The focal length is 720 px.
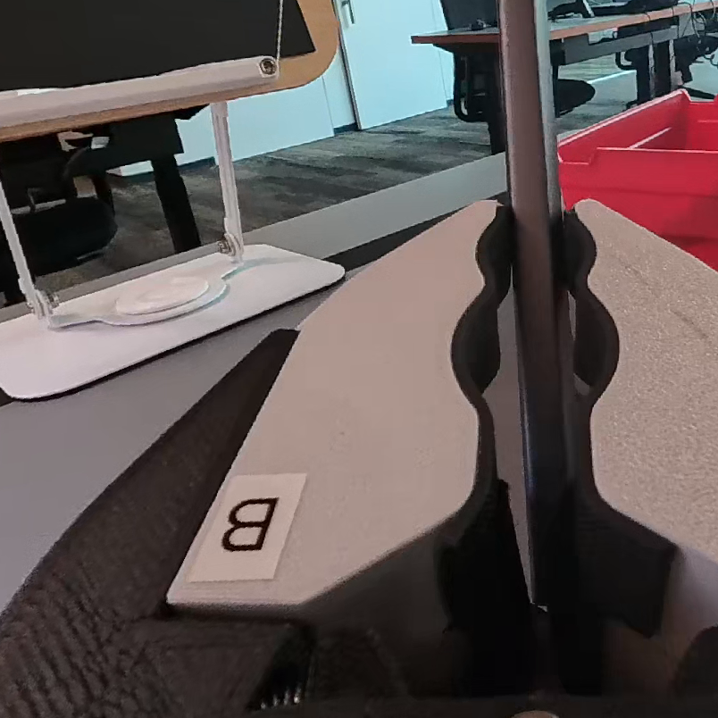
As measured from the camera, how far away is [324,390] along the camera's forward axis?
90mm

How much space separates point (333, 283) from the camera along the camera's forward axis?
563 millimetres

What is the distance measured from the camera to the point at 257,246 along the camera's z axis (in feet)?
2.21

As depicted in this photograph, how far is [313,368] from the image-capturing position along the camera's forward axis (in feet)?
0.31

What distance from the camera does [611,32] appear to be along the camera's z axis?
8.653 ft

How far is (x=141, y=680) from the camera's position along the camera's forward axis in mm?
68

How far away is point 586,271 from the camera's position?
10.0 cm

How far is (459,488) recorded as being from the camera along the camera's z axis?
2.96 inches
